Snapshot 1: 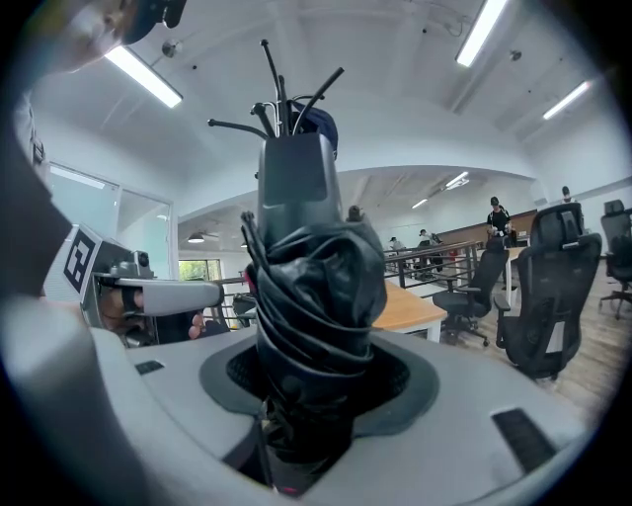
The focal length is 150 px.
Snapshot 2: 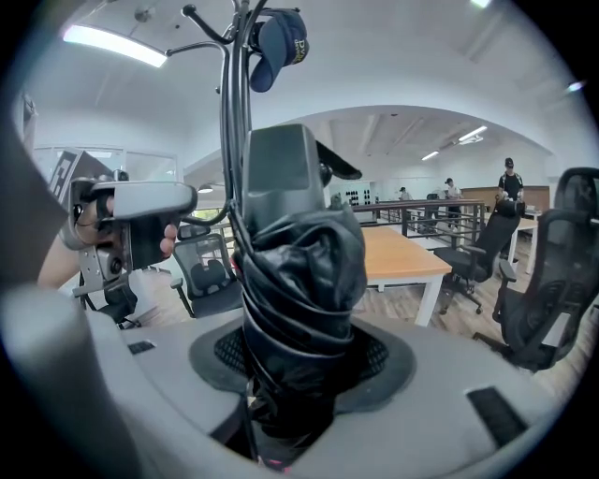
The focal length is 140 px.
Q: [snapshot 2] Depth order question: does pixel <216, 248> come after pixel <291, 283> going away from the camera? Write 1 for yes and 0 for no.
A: 1
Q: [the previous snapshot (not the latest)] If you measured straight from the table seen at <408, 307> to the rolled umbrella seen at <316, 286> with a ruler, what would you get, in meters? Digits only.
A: 0.9
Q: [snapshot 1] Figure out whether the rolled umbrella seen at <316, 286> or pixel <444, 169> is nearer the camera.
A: rolled umbrella seen at <316, 286>
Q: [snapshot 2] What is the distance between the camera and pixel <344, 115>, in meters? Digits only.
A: 1.4
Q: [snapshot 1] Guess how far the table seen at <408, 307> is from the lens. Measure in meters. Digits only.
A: 0.8
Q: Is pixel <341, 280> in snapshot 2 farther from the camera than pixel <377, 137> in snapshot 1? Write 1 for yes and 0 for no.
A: 0
